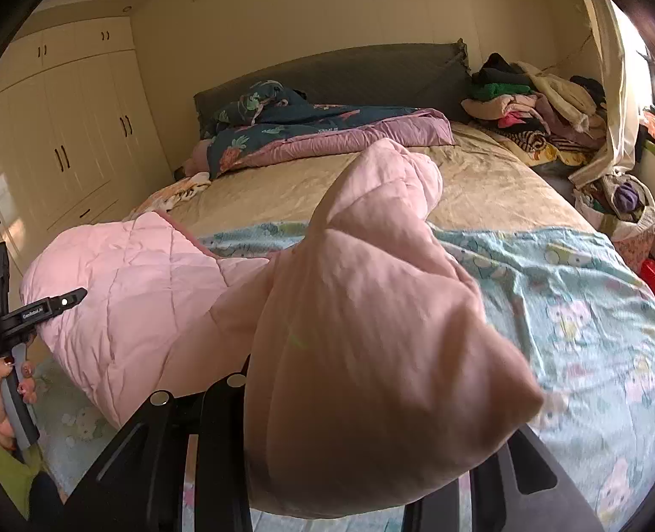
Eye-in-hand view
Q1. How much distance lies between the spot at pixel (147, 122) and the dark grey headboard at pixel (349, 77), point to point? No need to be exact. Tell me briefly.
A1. roughly 2.1 m

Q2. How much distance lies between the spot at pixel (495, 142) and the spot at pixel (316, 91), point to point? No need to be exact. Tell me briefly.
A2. roughly 1.2 m

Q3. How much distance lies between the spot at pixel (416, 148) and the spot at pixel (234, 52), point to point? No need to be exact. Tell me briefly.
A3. roughly 1.8 m

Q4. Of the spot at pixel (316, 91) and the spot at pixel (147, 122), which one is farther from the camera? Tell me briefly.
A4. The spot at pixel (147, 122) is more distant.

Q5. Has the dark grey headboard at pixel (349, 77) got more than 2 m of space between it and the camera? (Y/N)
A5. N

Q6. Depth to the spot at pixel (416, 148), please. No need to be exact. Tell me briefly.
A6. Somewhere near 0.9 m.

